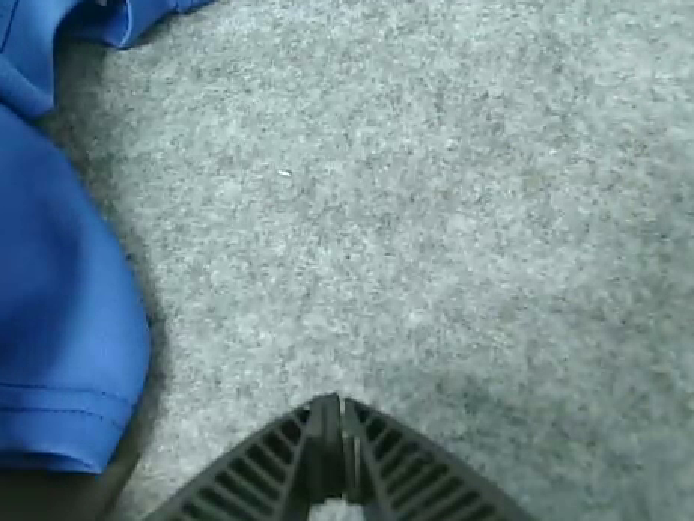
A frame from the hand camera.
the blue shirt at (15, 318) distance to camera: 6.6 in
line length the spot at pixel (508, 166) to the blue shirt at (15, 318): 5.1 in
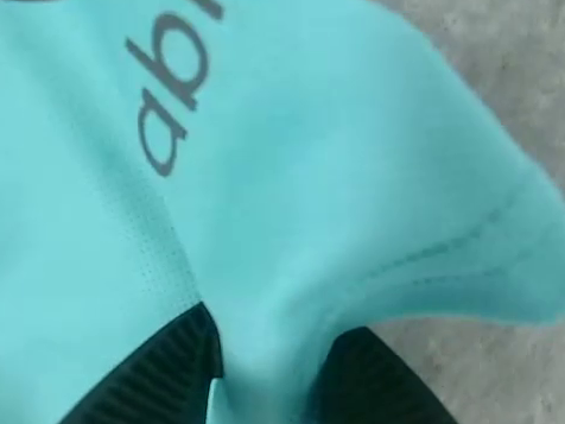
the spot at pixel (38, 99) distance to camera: 5.3 in
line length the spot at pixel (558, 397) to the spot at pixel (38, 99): 7.8 in
